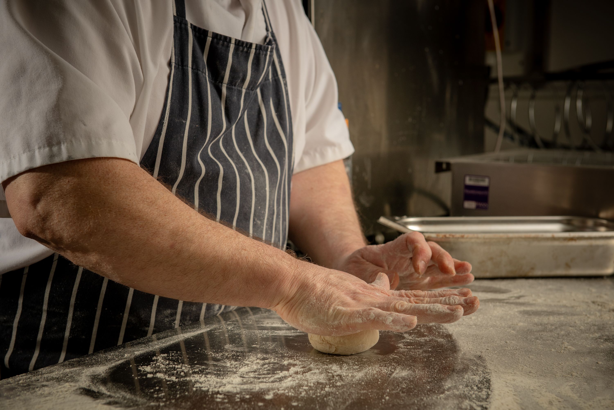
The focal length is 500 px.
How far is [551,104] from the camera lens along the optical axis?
113 inches

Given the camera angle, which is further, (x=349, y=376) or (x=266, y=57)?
(x=266, y=57)

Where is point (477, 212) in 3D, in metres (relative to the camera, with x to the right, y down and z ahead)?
(0.61, 0.03, 1.78)

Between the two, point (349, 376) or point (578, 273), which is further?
point (578, 273)

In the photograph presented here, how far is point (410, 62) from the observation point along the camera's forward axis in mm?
1839

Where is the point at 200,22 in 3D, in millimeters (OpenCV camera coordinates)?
(-207, -354, 966)

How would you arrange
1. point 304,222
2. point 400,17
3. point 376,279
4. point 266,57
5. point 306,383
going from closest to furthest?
point 306,383
point 376,279
point 266,57
point 304,222
point 400,17

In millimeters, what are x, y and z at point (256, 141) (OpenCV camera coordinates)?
(-109, -136, 1069)

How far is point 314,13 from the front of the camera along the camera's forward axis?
1.49 m

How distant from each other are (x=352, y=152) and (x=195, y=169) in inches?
22.8

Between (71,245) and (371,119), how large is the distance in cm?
122

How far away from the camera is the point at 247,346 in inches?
31.9

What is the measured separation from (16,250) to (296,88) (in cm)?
69

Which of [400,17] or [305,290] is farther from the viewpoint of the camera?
[400,17]

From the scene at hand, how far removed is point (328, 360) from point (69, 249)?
1.33 ft

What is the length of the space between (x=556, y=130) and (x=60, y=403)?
2.71 metres

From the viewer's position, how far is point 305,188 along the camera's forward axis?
1.30 metres

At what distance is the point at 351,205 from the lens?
51.5 inches

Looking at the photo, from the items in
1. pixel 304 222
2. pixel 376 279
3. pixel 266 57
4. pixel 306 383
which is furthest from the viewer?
pixel 304 222

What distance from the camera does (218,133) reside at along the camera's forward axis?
0.98 meters

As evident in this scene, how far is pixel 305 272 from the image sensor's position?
2.49 ft

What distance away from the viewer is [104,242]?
0.67 meters

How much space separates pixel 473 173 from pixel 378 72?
1.59 ft
